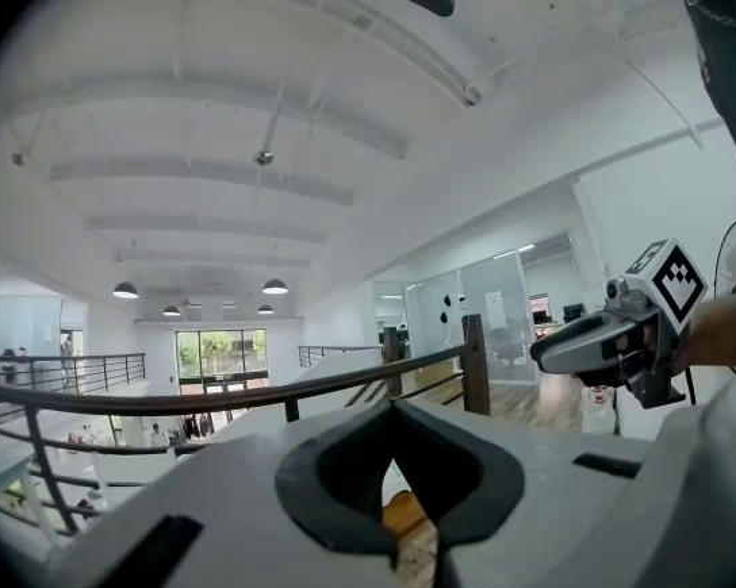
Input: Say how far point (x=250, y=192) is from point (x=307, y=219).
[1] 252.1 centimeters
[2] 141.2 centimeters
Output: 2
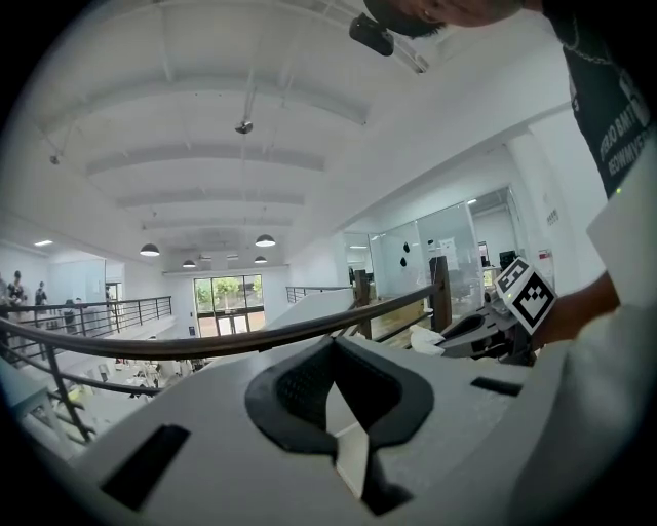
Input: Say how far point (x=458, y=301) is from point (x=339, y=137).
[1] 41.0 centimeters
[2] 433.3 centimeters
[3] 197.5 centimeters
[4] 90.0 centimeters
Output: 2
